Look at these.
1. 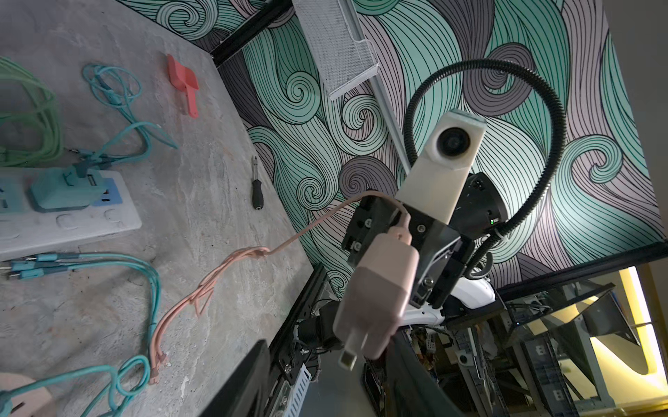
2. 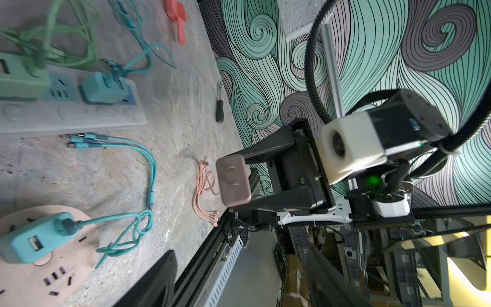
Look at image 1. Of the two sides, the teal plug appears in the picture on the left.
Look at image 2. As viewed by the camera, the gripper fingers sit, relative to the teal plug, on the right.
